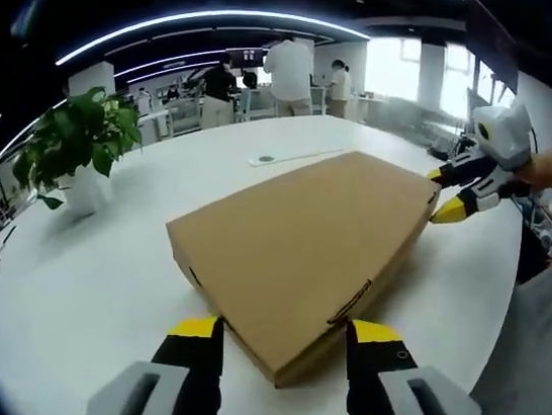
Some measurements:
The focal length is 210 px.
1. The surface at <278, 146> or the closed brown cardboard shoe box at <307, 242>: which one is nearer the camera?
The closed brown cardboard shoe box at <307, 242>.
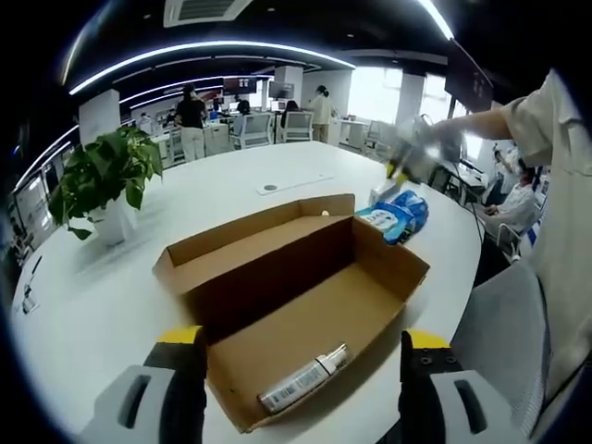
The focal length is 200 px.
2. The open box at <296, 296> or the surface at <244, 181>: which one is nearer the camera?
The open box at <296, 296>.
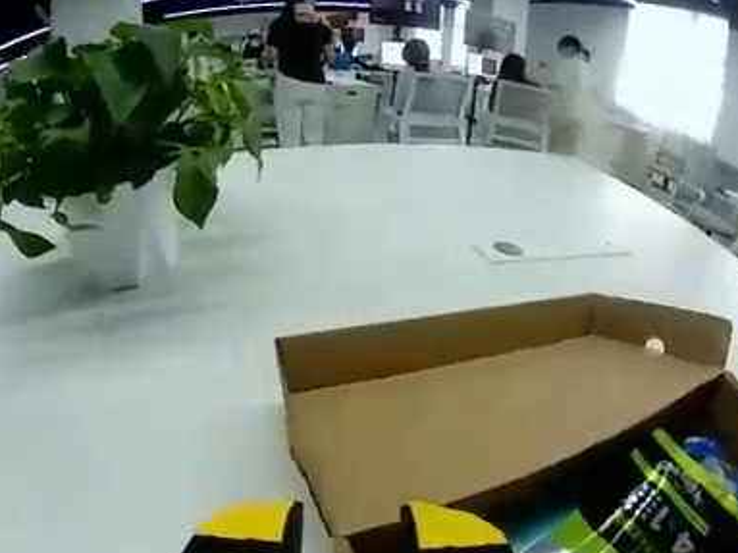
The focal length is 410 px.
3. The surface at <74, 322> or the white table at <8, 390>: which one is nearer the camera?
The white table at <8, 390>.
